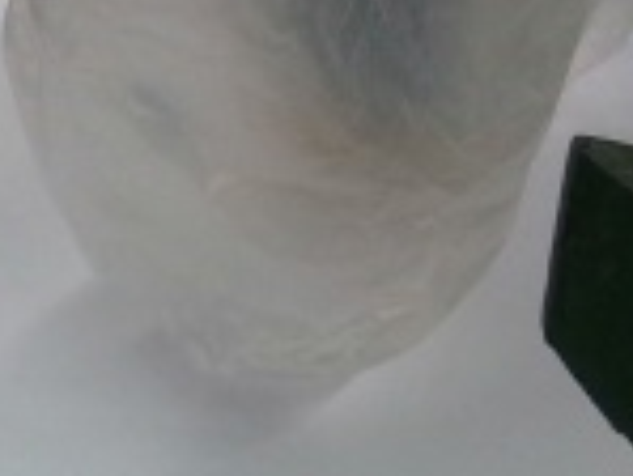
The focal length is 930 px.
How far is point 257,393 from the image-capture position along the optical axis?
25.0cm

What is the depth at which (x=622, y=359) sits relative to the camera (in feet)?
0.324

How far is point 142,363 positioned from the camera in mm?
253

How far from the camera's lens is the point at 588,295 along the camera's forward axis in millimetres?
103

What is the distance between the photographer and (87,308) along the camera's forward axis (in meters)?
0.268

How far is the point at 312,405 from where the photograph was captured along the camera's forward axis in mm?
249
